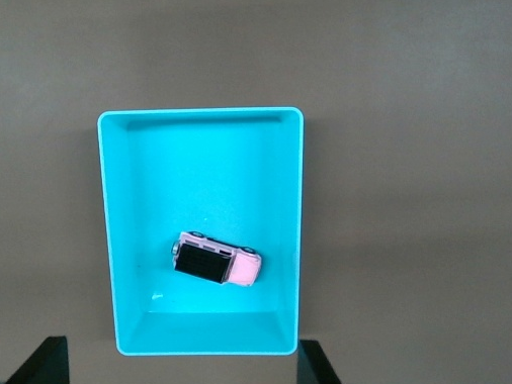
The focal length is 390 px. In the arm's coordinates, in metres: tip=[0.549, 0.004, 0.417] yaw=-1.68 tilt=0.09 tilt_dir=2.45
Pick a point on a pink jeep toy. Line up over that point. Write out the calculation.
Pink jeep toy: at (203, 257)
Spot straight below the gripper: (214, 195)
Error right in the picture: about -0.015 m
Error up in the picture: about -0.081 m
Picture right, in the arm's axes = (cos(yaw), sin(yaw)) = (cos(-1.68), sin(-1.68)) = (-0.109, -0.994)
Picture up, in the arm's axes = (-sin(yaw), cos(yaw)) = (0.994, -0.109)
Move = error right * picture right + error up * picture up = -0.015 * (-0.109, -0.994) + (-0.081) * (0.994, -0.109) = (-0.079, 0.024) m
Target = tip + move = (0.549, 0.004) + (-0.079, 0.024) = (0.470, 0.028) m
Distance to move = sqrt((-0.079)^2 + 0.024^2) = 0.083 m
Lined up already (within 0.02 m)? 0.083 >= 0.02, so no
